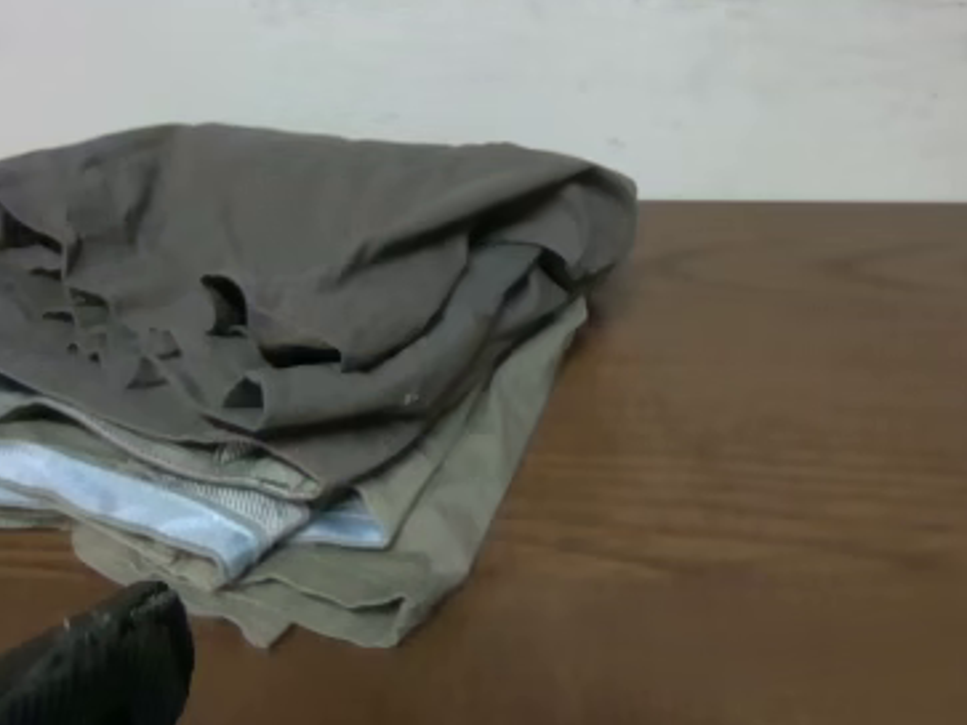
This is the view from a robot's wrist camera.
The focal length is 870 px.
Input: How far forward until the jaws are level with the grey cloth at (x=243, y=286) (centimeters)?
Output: It's 20.8 cm.
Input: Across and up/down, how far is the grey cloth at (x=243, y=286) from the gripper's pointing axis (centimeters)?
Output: Move 12.7 cm left and 5.2 cm down.
